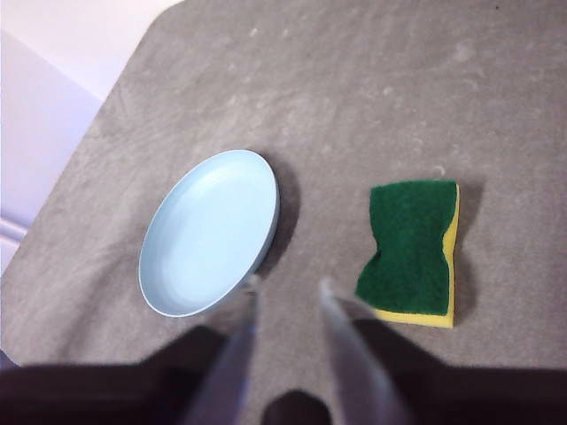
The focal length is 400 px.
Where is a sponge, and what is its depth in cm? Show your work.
Location: (406, 281)
Endpoints: (404, 321), (411, 181)
Apparent span = √((411 − 404)² + (321 − 181)²) = 140 px
Actual span ≈ 10.2 cm
Distance = focal length × actual span ÷ apparent span = 400 × 10.2 ÷ 140 = 29.1 cm
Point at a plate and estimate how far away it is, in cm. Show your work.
Location: (209, 235)
Endpoints: (144, 298), (271, 170)
Apparent span = √((271 − 144)² + (298 − 170)²) = 180 px
Actual span ≈ 20.5 cm
Distance = focal length × actual span ÷ apparent span = 400 × 20.5 ÷ 180 = 45.6 cm
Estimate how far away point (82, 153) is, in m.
0.832
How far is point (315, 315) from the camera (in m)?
0.340
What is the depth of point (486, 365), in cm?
25.3
